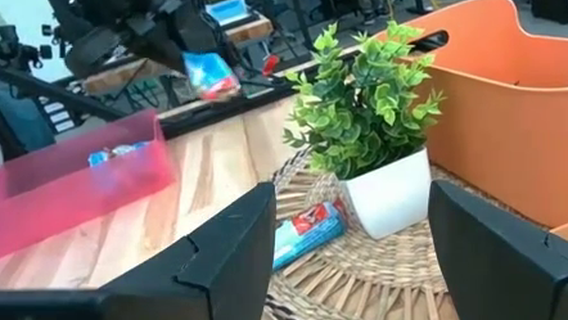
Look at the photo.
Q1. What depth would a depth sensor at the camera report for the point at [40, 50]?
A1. 1.875 m.

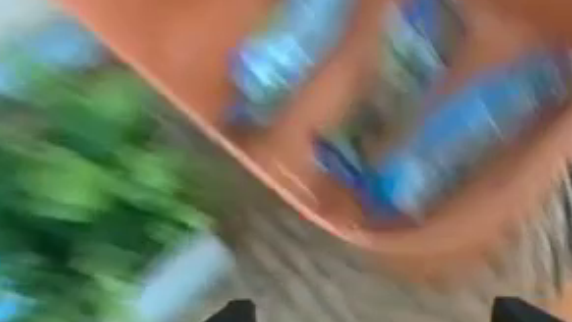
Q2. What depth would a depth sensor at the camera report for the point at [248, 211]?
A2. 0.360 m.

